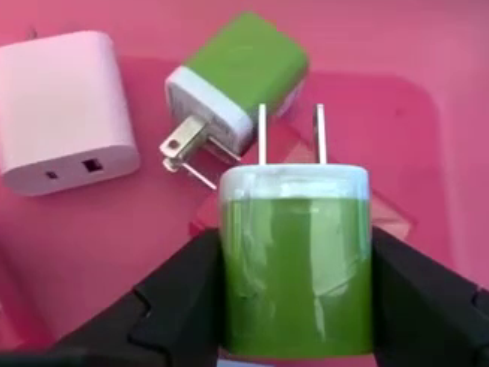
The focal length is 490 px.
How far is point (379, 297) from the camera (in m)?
0.090
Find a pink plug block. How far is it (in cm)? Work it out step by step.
Pixel: (63, 107)
Edge pixels: (40, 40), (74, 186)
Size in the image = √((74 − 40)² + (186 − 40)²) = 150 px
Actual size ≈ 4.9 cm
Depth = focal length × actual size / size in the image = 490 × 4.9 / 150 = 16.0 cm
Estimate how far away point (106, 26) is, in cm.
18.5
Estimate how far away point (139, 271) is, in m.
0.162
